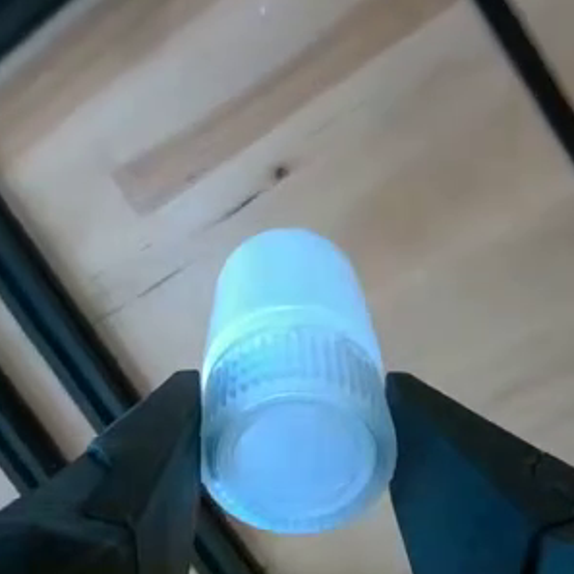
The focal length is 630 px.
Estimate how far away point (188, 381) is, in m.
0.10
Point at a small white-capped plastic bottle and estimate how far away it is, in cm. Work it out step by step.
Position in the image: (300, 437)
Edges: (204, 383), (383, 380)
Apparent size = sqrt((383 - 204)^2 + (383 - 380)^2) = 179 px
Physical size: about 2.8 cm
Depth = focal length * physical size / apparent size = 630 * 2.8 / 179 = 9.9 cm
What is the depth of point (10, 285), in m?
0.29
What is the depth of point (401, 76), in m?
0.26
